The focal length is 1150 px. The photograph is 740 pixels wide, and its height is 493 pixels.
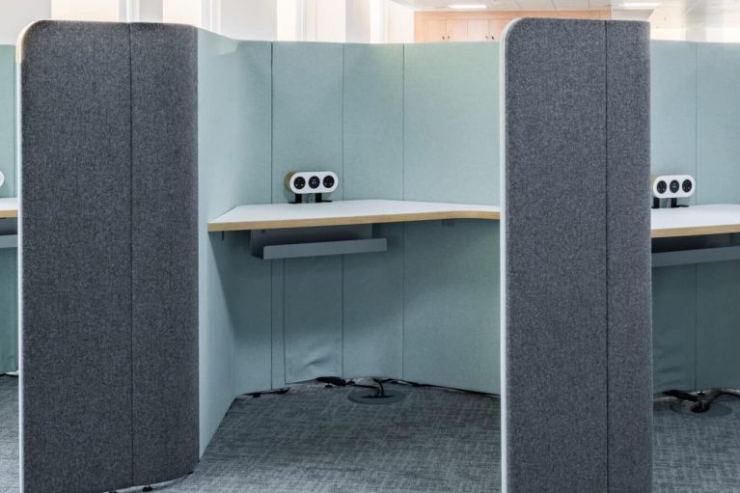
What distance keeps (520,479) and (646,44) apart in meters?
1.17

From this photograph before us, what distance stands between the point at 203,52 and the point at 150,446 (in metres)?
1.14

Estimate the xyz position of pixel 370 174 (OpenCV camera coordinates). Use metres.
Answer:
(0.00, -0.27, 4.30)

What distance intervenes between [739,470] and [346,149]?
6.00ft

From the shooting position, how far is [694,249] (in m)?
4.04

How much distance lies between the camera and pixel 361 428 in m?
3.95

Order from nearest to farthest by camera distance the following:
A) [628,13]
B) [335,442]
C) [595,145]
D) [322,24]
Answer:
[595,145] < [335,442] < [322,24] < [628,13]

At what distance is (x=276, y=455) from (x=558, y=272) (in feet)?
4.01

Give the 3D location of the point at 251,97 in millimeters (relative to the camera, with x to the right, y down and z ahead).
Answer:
(-415, -522, 4113)

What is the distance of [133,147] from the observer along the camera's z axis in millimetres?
3140

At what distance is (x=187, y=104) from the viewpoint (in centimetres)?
324

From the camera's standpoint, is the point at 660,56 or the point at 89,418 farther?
the point at 660,56

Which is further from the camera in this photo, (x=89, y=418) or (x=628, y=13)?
(x=628, y=13)

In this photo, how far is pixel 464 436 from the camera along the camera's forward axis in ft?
12.6

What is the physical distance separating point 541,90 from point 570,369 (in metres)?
0.71

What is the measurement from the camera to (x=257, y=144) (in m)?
4.18

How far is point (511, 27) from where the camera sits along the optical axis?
2.80m

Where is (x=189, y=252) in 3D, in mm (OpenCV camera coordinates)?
(-504, 17, 3274)

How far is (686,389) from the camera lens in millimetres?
4268

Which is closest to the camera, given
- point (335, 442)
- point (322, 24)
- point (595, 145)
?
point (595, 145)

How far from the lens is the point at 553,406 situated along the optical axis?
289cm

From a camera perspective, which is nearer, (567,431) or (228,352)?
(567,431)

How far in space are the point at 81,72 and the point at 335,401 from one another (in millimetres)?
1761
